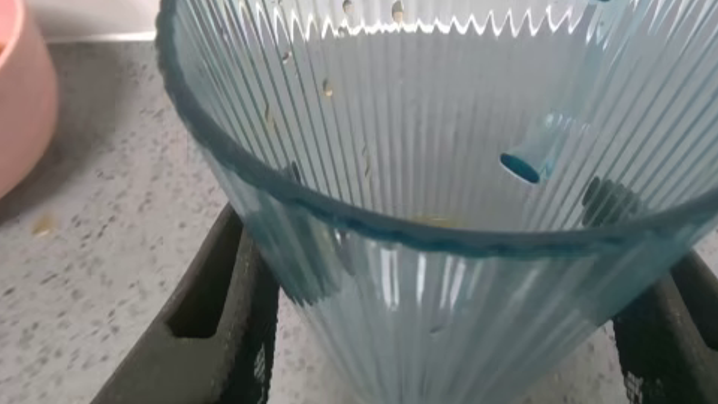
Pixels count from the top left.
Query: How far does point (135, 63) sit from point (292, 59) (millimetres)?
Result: 243 millimetres
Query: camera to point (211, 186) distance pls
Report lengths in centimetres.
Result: 25.7 centimetres
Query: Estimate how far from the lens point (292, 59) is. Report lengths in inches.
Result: 4.5 inches
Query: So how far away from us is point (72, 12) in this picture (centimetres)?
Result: 31.9 centimetres
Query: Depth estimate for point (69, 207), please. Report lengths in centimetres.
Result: 25.7 centimetres
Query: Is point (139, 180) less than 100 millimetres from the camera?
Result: Nope
